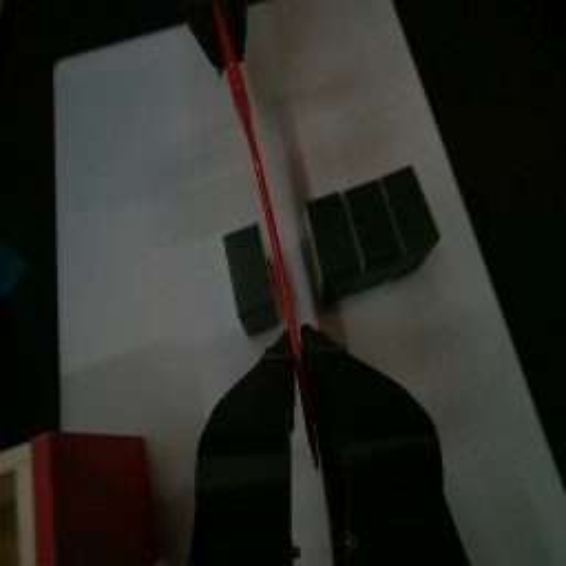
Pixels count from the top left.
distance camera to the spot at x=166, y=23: 28.3 cm
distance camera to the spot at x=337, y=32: 26.7 cm
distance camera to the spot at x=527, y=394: 18.6 cm
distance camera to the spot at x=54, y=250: 23.1 cm
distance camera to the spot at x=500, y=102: 24.0 cm
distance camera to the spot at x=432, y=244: 17.8 cm
